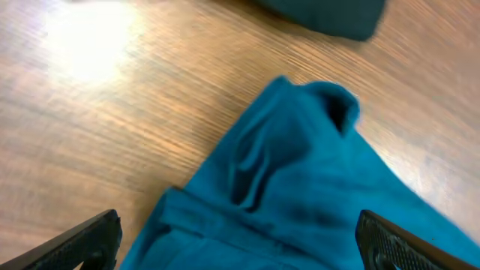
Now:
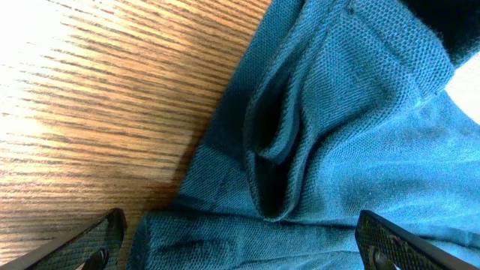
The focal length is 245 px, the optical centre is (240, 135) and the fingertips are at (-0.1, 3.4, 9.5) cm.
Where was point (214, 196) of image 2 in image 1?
[207, 189]
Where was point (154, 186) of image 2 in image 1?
[176, 175]
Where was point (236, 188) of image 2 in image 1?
[219, 188]
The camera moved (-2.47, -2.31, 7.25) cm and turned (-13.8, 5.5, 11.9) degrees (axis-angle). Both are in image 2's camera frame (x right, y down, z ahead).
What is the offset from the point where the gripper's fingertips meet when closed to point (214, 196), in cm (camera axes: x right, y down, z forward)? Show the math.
Match in image 1: (207, 189)
Lens distortion: small
Without the rotation = (207, 189) rotated by (13.8, -5.5, -11.9) degrees = (190, 138)
Shift in y = 138 − 196 = -58 px
Pixels from centre = 138 − 135 = 3 px
Depth = (focal length × move down − pixels from centre × move ahead) ÷ shift = (245 × (-2.31) − 3 × 7.25) ÷ (-58) = (-565.95 − 21.75) ÷ (-58) = -587.7 ÷ (-58) = 10.1 cm
Right of the camera = (x − centre x) × depth ÷ focal length = (214 − 240) × 10.1 ÷ 245 = -1.1 cm
Down from the camera = (y − centre y) × depth ÷ focal length = (196 − 135) × 10.1 ÷ 245 = 2.5 cm
Offset = (right, down, depth) − fingertips = (-1.1, 2.5, 10.1) − (-0.1, 3.4, 9.5) = (-1.0, -0.9, 0.6) cm
Between the fingers? maybe
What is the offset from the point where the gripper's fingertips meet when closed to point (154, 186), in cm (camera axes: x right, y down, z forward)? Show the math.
Match in image 1: (176, 175)
Lens distortion: small
Without the rotation = (176, 175) rotated by (13.8, -5.5, -11.9) degrees = (155, 131)
Shift in y = 131 − 186 = -55 px
Pixels from centre = 131 − 135 = -4 px
Depth = (focal length × move down − pixels from centre × move ahead) ÷ shift = (245 × (-2.31) − (-4) × 7.25) ÷ (-55) = (-565.95 − (-29)) ÷ (-55) = -536.95 ÷ (-55) = 9.8 cm
Right of the camera = (x − centre x) × depth ÷ focal length = (154 − 240) × 9.8 ÷ 245 = -3.4 cm
Down from the camera = (y − centre y) × depth ÷ focal length = (186 − 135) × 9.8 ÷ 245 = 2.0 cm
Offset = (right, down, depth) − fingertips = (-3.4, 2.0, 9.8) − (-0.1, 3.4, 9.5) = (-3.3, -1.4, 0.3) cm
Between the fingers? maybe
